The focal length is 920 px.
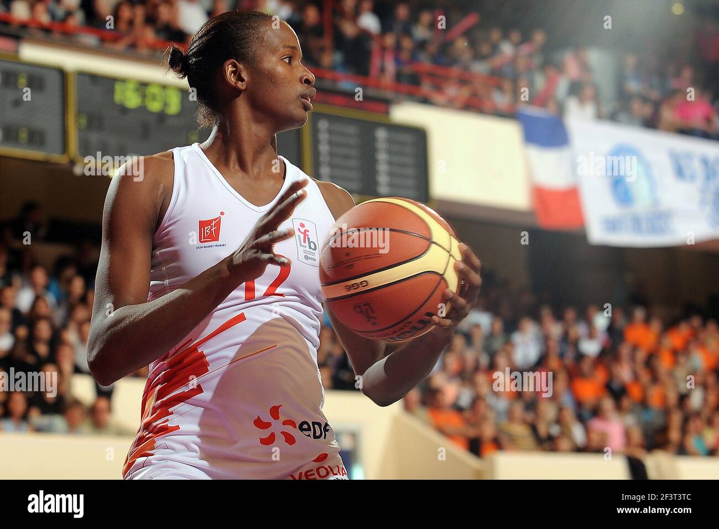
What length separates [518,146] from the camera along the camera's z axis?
9898mm

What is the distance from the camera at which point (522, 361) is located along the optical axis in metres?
9.45

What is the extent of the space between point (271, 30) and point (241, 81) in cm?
13

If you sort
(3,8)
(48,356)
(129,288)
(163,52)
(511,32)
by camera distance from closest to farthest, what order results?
(129,288), (163,52), (48,356), (3,8), (511,32)

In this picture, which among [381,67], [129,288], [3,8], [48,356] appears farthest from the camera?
[381,67]

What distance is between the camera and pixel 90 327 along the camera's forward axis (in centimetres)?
174

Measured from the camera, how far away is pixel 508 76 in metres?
11.0

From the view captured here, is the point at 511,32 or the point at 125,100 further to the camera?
the point at 511,32

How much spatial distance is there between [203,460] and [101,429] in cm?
424

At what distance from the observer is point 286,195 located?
164cm

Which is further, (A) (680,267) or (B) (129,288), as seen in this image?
(A) (680,267)

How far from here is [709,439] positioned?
9.20m

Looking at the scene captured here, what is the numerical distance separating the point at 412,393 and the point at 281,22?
5782 mm

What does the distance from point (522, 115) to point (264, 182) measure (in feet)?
26.6

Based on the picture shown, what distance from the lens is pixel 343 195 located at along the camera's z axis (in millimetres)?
2193

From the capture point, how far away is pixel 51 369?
568cm

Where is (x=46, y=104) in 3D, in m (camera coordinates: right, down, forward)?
(-2.11, -1.08, 6.21)

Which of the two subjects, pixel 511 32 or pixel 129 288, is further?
pixel 511 32

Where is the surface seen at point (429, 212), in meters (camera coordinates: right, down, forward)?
(0.16, -0.12, 2.15)

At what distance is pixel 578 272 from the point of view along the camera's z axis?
41.3 ft

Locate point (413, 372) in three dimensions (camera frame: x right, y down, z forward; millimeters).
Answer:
(118, 234, 2000)

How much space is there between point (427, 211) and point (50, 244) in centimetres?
691

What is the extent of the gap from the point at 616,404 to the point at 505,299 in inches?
74.4
